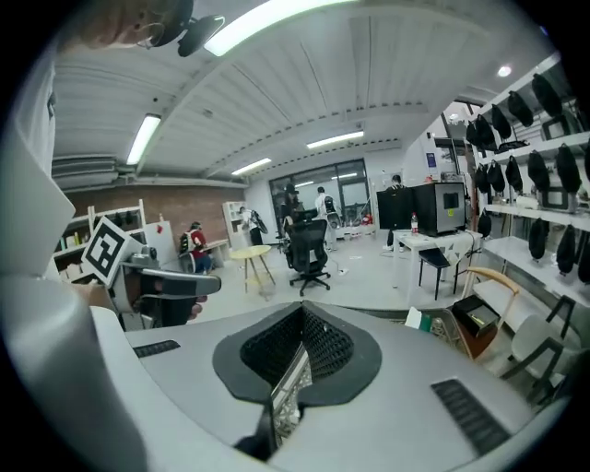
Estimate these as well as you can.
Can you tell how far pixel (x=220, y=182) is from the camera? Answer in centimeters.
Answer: About 388.6 centimeters
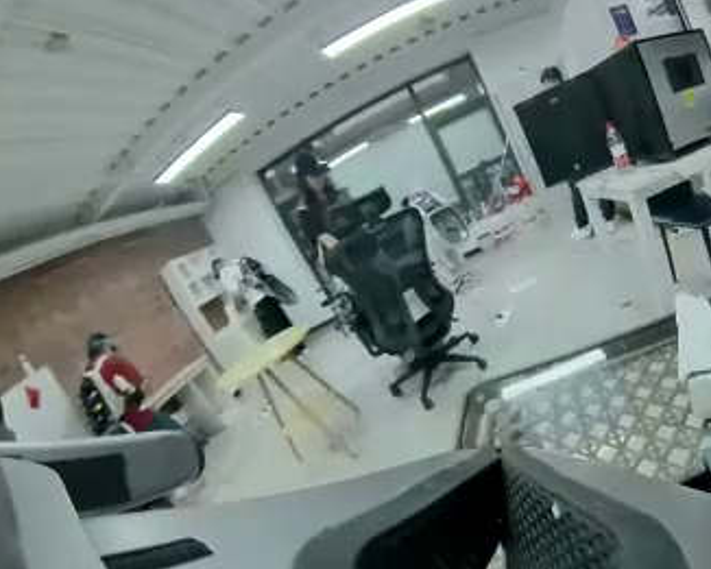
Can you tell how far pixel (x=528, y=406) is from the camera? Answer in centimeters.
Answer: About 46.5 centimeters
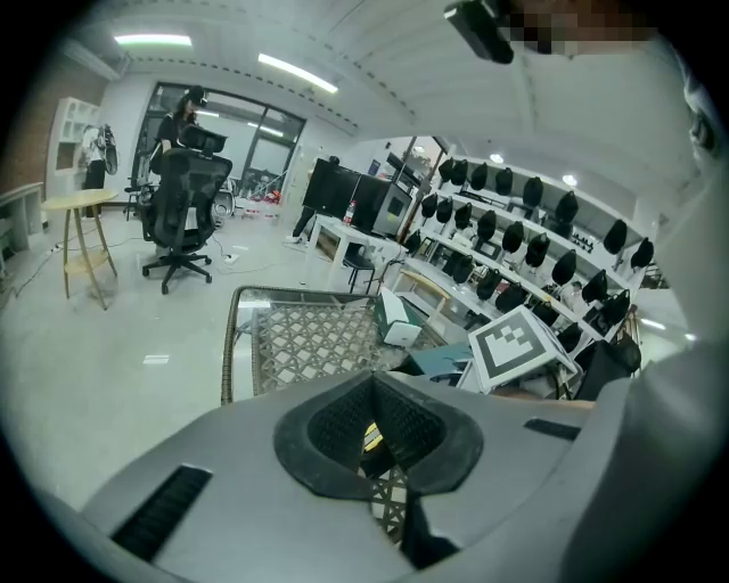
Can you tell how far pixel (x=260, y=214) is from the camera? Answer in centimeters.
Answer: About 314.2 centimeters
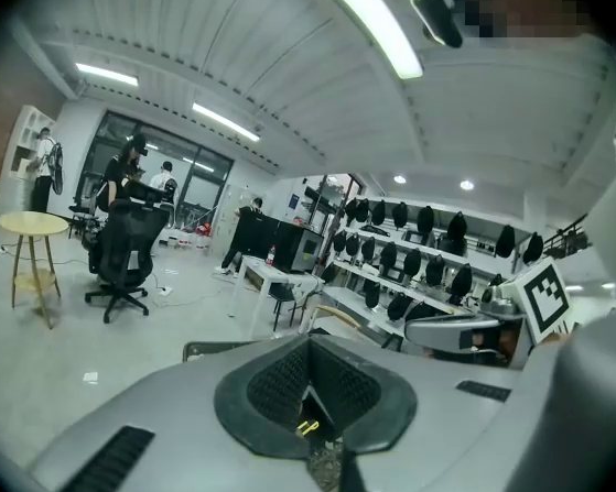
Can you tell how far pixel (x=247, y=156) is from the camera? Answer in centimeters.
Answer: About 389.4 centimeters
